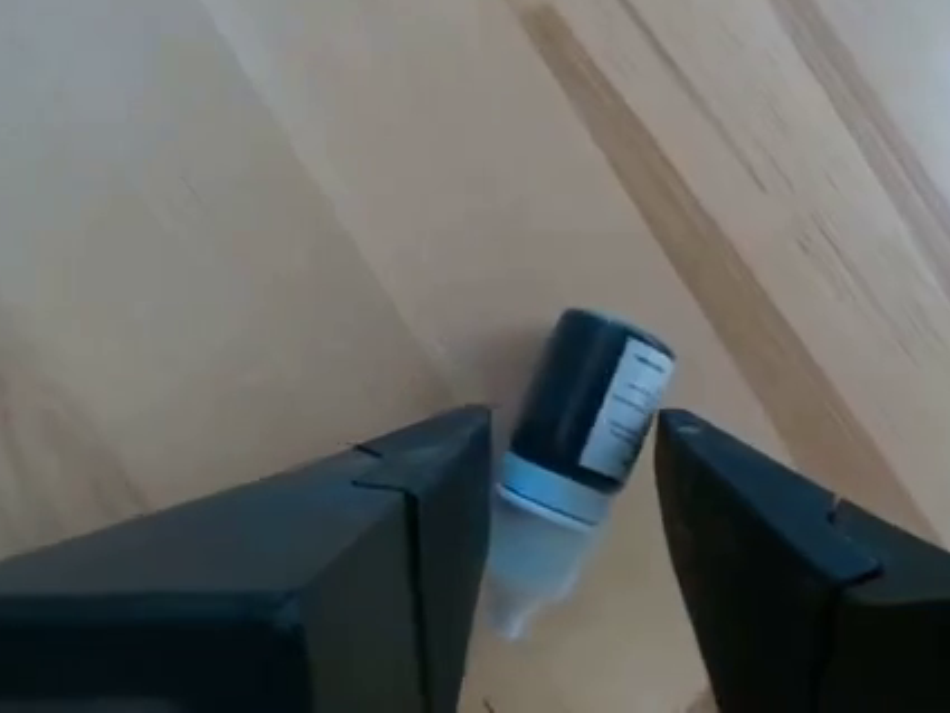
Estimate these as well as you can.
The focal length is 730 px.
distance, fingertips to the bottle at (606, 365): 0.8 in
